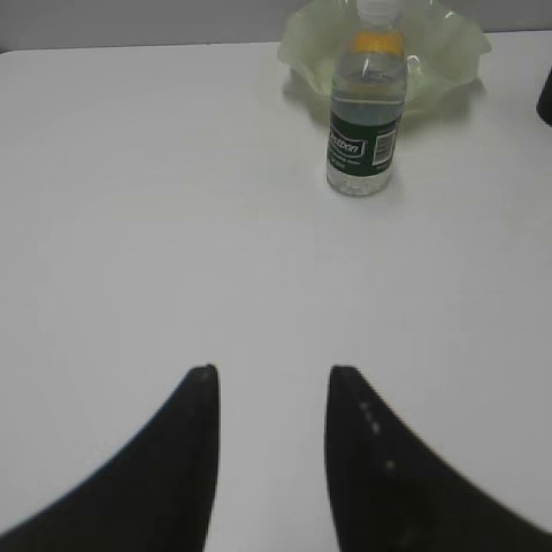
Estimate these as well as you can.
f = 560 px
Q: distance from fingertips to the bottle located at (369, 81) in mm?
A: 357 millimeters
